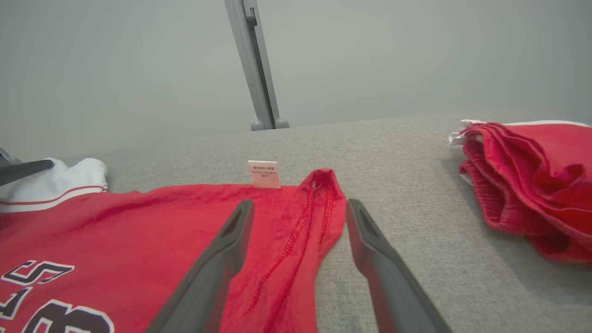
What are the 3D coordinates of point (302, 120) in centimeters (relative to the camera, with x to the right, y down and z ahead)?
(2.8, -18.6, 66.5)

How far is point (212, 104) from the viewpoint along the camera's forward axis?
656 mm

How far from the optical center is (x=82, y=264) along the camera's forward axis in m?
0.18

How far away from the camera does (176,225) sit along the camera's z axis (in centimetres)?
19.5

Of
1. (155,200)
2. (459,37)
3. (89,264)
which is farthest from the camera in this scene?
(459,37)

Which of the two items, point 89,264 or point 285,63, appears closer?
point 89,264

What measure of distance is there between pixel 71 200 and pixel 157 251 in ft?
0.48

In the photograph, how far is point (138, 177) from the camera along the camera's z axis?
28.4 cm

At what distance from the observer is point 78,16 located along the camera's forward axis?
0.53 metres

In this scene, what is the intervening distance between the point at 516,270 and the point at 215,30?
0.67m

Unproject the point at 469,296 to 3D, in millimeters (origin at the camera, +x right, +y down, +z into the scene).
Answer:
(104, 66, 129)

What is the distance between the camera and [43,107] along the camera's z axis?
689 millimetres

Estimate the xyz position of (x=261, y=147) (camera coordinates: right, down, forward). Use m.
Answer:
(-0.042, -0.049, 0.301)

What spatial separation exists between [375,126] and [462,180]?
0.481ft

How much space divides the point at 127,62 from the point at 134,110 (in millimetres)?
141

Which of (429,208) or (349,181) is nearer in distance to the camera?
(429,208)

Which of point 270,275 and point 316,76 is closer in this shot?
point 270,275

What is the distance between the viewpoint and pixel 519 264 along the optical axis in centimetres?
13.8

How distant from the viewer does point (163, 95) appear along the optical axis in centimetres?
64.6

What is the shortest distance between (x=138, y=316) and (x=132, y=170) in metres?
0.23

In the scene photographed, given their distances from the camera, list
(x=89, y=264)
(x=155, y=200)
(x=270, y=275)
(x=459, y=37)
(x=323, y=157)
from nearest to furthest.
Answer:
(x=270, y=275), (x=89, y=264), (x=155, y=200), (x=323, y=157), (x=459, y=37)

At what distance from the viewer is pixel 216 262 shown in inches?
2.77

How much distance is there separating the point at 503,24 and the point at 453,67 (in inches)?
4.84
